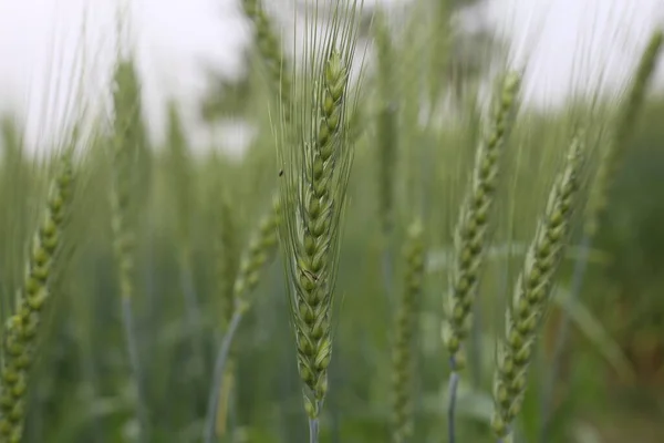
camera to the spot at x=311, y=255 distance pls
Use metres.
=> Roughly 0.291 meters.
Pick the nearer of the spot at x=34, y=278 and the spot at x=310, y=239.
=> The spot at x=310, y=239.
Taking depth into account, what's the distance between the husk on wheat head seen at x=535, y=291 and the spot at x=310, y=239? Use metres.
=> Roughly 0.080 meters.
how far away is the husk on wheat head seen at x=535, y=291 from the camera in this shot
Use metres.
=> Roughly 0.326 meters.
From the camera, how far is the spot at x=516, y=292? Use metres.
=> Roughly 0.334 meters.
